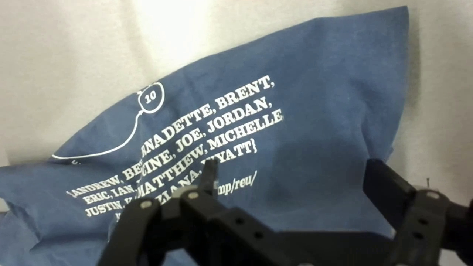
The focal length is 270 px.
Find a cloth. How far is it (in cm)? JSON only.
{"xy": [283, 106], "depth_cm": 21.0}
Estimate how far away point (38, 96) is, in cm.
28.1
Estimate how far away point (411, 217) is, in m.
0.094
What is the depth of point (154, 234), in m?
0.104
